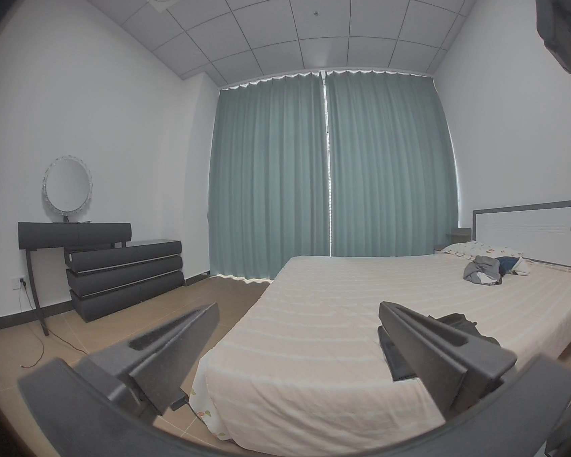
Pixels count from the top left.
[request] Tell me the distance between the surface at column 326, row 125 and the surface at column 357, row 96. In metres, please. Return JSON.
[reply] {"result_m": 0.637}
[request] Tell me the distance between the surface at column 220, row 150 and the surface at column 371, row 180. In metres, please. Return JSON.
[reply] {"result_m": 2.054}
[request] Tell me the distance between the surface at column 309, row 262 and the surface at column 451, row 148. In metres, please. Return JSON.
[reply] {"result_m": 2.356}
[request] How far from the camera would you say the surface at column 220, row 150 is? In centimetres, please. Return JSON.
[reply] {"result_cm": 228.7}
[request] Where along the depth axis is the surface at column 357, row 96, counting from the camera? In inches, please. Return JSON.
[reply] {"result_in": 71.8}
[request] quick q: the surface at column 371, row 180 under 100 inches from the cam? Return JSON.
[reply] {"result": true}
